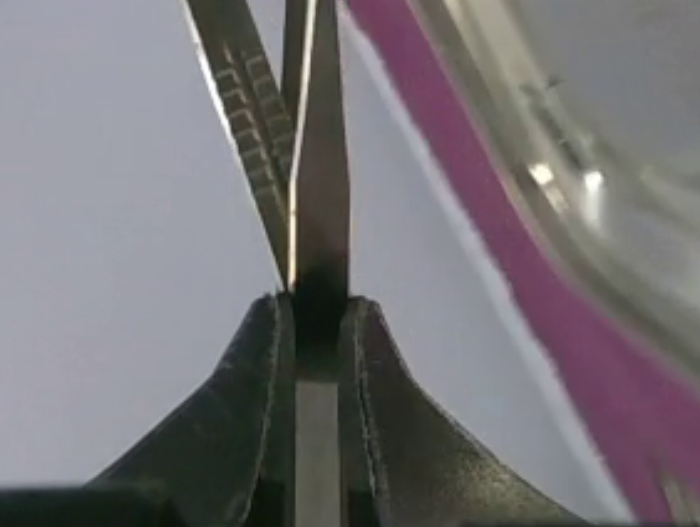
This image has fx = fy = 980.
Prompt: is the camera less than 0.5 m away from pixel (522, 391)
(yes/no)
Response: no

Prompt: If I drew a straight line from pixel (552, 80) to pixel (249, 292), how long would it be? [metres] Reply in plain English.
Response: From pixel (552, 80) to pixel (249, 292) it is 0.535 m.

Prompt: how far away is pixel (249, 292) from the camera in this shot
[metres] Reply in plain English.
Response: Seen from the camera, pixel (249, 292) lies at a depth of 0.706 m.

Prompt: Identify the one closer to the camera: pixel (552, 80) or pixel (497, 237). Reply in plain English.
Response: Comparing pixel (552, 80) and pixel (497, 237), the smaller distance from the camera belongs to pixel (552, 80).

Prompt: What depth would a depth sensor at the camera report for pixel (579, 336)? [metres] Reply in plain English.
Response: From the lens, pixel (579, 336) is about 0.330 m away.

Prompt: What is the depth value of pixel (445, 406)? [metres] Reply in plain English.
Response: In this image, the depth of pixel (445, 406) is roughly 0.746 m.

Prompt: Between pixel (445, 406) and pixel (497, 237), what's the distance? [metres] Reply in plain English.
Response: Between pixel (445, 406) and pixel (497, 237), the distance is 0.378 m.

